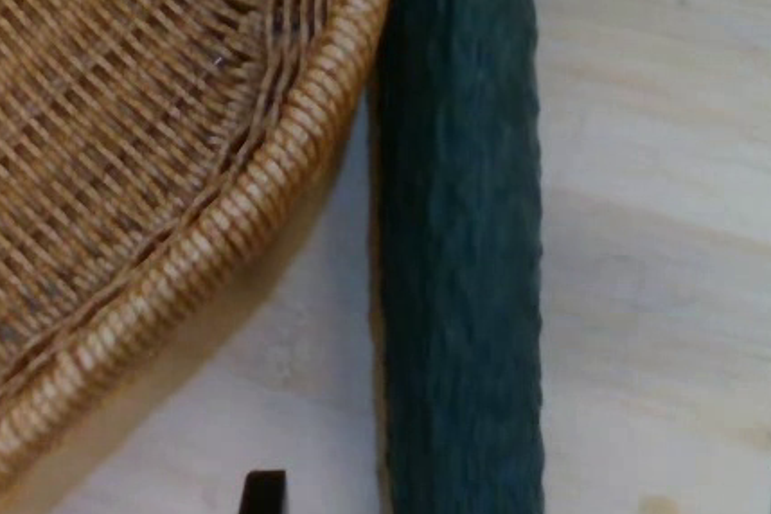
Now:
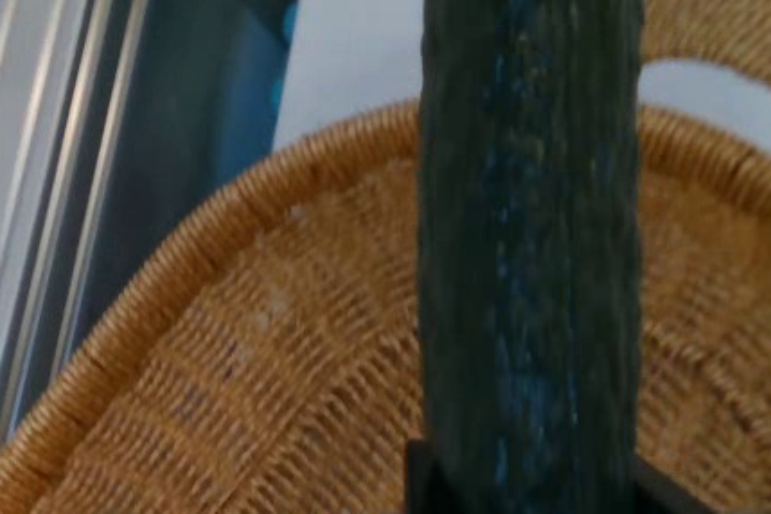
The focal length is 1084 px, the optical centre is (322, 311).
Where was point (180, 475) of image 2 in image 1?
out of view
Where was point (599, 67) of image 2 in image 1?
moved
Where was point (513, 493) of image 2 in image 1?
moved
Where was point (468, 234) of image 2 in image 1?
moved
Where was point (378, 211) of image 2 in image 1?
out of view
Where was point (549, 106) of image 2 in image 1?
moved
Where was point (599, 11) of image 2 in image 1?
moved
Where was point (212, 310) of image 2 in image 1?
out of view
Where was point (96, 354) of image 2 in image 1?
out of view
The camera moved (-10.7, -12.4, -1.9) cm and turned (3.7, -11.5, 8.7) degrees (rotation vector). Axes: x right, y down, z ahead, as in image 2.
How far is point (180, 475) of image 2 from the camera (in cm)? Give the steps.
In image 1: out of view, so can't triangulate
Depth by eye ≈ 37.5 cm
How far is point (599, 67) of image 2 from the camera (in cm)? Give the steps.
In image 1: it moved, so can't triangulate
Depth by eye ≈ 14.5 cm
